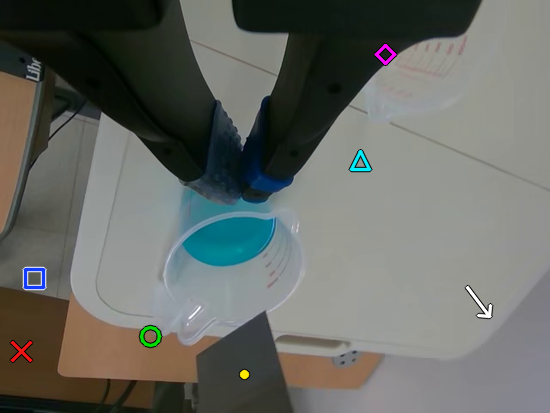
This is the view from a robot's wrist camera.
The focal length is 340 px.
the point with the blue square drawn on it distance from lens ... 130cm
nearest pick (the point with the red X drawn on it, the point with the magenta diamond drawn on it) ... the point with the magenta diamond drawn on it
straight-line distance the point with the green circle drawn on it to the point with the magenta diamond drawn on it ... 70cm
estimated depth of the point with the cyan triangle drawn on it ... 30cm
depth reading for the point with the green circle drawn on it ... 65cm
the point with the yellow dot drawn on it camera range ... 16cm
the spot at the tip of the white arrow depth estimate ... 46cm
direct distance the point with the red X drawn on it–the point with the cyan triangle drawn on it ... 94cm
